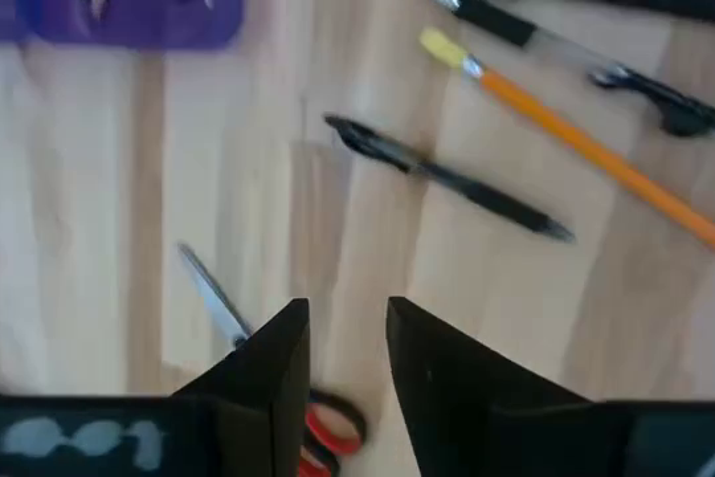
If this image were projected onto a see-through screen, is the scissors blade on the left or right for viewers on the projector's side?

left

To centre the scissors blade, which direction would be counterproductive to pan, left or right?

right

